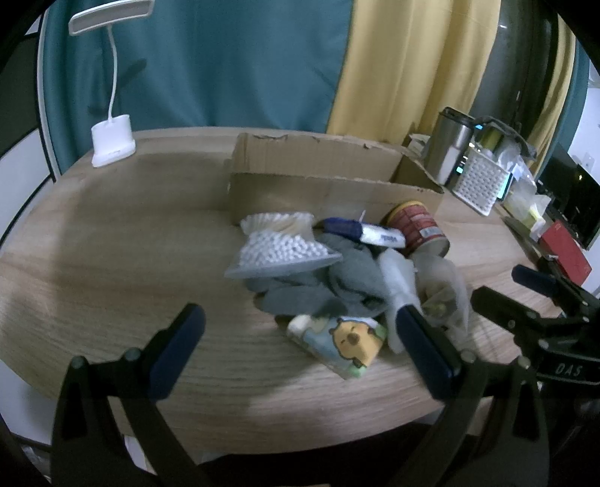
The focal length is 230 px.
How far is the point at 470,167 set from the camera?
351 millimetres

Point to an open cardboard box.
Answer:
(318, 176)

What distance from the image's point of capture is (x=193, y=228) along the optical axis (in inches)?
9.26

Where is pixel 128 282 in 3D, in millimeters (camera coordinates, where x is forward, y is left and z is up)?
(172, 161, -39)

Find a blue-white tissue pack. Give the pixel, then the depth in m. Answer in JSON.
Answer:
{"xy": [363, 232], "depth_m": 0.185}

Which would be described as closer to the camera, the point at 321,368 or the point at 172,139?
the point at 321,368

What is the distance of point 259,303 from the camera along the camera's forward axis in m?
0.186

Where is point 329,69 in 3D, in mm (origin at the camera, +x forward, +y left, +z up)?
(414, -69, 392)

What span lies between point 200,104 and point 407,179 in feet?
1.558

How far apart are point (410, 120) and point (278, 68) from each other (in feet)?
1.327

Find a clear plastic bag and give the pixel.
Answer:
[438,295]

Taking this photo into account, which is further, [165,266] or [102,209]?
[102,209]

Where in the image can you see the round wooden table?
[93,254]

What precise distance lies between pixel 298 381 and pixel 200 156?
37.5 centimetres

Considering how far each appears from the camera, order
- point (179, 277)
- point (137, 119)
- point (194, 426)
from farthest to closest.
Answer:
point (137, 119) → point (179, 277) → point (194, 426)

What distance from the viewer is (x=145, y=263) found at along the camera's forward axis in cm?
19.1

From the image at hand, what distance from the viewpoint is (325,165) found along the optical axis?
1.075ft

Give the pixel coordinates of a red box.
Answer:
(566, 251)

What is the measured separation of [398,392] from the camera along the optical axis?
0.141 metres

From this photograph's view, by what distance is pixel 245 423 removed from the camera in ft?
0.376

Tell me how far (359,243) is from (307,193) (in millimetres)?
72

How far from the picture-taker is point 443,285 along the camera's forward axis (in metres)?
0.179

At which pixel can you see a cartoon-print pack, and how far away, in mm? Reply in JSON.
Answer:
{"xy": [345, 340], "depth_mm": 148}
